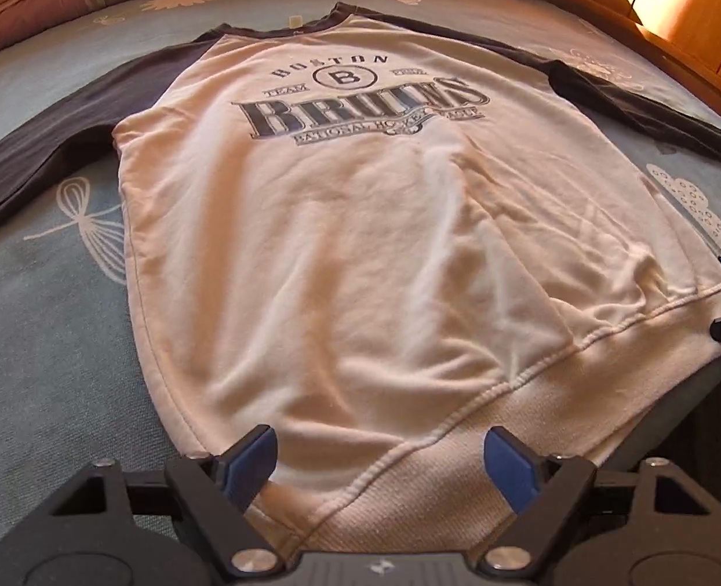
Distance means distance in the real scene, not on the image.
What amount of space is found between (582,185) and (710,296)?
13.6 cm

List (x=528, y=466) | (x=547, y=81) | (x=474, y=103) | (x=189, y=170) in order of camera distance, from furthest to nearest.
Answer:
(x=547, y=81), (x=474, y=103), (x=189, y=170), (x=528, y=466)

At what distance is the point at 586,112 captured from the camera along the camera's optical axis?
40.8cm

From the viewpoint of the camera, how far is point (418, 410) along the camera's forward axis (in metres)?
0.177

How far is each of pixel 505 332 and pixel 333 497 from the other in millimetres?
112

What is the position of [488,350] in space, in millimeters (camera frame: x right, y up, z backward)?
(61, -27, -199)

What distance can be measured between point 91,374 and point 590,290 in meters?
0.281

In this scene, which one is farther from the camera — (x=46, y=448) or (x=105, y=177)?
(x=105, y=177)

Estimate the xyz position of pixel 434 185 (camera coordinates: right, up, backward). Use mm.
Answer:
(47, 69, -269)

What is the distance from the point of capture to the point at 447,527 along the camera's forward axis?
14.9 cm

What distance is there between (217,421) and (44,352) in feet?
0.364

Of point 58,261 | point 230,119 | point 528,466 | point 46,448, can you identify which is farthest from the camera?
point 230,119

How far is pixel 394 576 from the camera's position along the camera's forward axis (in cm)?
5.1

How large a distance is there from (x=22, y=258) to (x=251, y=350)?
0.586 feet

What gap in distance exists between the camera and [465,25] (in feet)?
1.855

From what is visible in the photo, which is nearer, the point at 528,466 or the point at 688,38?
the point at 528,466

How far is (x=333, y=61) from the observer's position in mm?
412

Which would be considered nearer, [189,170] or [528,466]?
[528,466]

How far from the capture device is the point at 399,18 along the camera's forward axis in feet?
1.574

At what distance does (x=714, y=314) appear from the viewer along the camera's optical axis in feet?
0.766

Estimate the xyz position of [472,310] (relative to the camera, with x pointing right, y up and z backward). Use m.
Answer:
(0.055, -0.008, -0.209)

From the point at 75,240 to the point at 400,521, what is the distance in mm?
240

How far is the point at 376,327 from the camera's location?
0.205m
